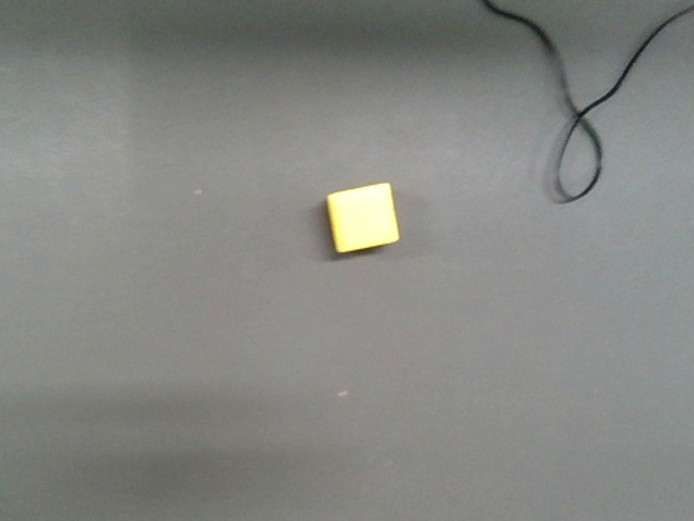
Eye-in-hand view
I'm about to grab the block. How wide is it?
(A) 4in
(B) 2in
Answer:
(B)
